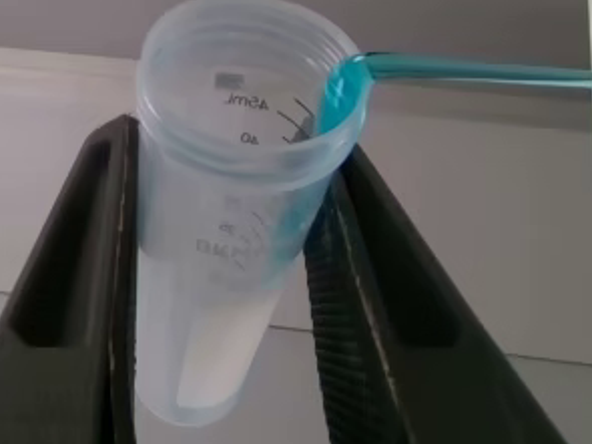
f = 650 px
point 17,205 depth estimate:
93.5 centimetres
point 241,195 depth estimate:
9.6 centimetres
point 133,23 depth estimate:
101.8 centimetres
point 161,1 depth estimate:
100.6 centimetres
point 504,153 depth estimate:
91.9 centimetres
